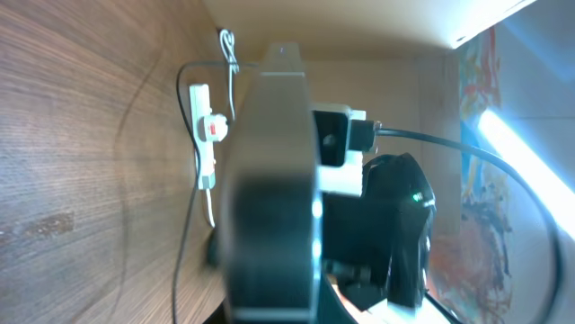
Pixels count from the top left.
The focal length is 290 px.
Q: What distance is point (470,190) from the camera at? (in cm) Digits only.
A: 266.0
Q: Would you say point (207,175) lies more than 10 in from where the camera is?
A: Yes.
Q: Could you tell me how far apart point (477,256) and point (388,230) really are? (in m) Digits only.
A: 3.123
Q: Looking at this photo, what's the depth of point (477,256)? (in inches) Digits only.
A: 105.9
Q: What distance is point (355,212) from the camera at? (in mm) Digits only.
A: 200
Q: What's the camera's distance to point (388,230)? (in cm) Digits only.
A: 19.8
